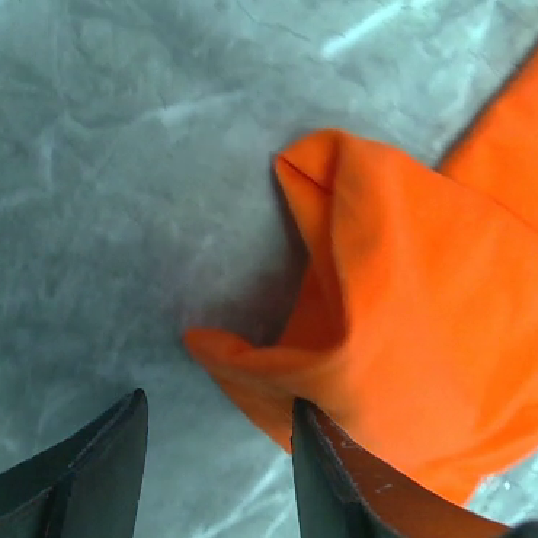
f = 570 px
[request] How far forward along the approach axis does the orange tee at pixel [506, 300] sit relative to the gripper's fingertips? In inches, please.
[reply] 1.5 inches from the fingertips.
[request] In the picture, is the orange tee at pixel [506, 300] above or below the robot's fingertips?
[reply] In the picture, the orange tee at pixel [506, 300] is above the robot's fingertips.
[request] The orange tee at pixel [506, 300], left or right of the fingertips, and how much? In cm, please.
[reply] From here, 8.6 centimeters right.
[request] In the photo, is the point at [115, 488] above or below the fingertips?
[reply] In the photo, the point at [115, 488] is below the fingertips.
